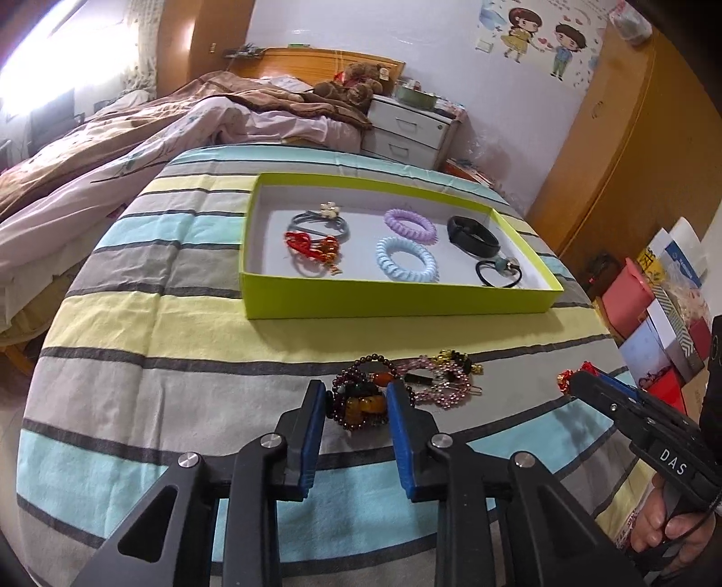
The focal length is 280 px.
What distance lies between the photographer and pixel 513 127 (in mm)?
1147

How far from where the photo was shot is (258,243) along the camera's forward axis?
0.198 m

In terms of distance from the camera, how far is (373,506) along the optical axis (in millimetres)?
104

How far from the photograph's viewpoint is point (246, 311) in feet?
0.491

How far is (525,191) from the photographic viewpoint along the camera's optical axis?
1.362 m

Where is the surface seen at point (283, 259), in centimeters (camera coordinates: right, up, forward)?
(-5.4, 4.1, 19.3)

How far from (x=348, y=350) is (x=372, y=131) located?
52.97 inches

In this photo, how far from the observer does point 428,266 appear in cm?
22.0

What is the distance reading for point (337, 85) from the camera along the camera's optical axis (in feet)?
3.656

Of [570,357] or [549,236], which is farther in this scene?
[549,236]

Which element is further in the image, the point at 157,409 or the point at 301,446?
the point at 157,409

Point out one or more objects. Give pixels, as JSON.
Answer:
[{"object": "dark bead bracelet", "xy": [361, 407]}, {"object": "green tray", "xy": [253, 253]}]

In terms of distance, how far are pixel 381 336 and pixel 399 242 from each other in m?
0.099

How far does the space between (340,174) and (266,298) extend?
0.257 m

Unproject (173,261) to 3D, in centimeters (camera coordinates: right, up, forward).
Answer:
(-13.3, 4.0, 16.5)

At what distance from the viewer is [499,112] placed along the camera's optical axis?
1.127 metres

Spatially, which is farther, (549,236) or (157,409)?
(549,236)

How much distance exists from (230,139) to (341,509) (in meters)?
0.888
